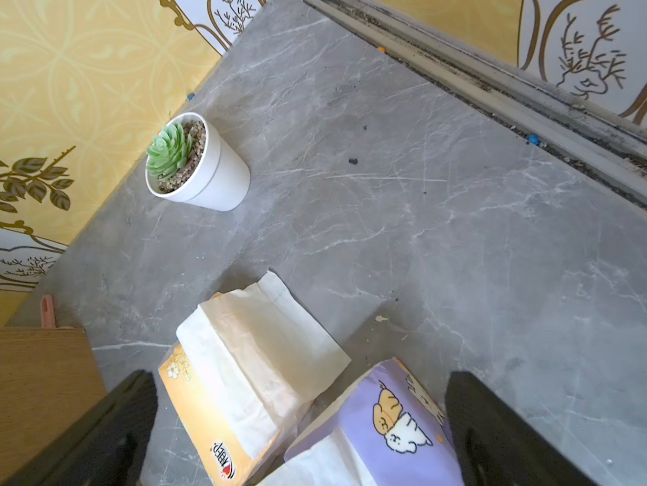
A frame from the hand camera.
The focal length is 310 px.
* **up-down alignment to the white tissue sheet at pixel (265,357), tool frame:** down by 0.136 m
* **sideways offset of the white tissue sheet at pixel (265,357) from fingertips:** left by 0.027 m
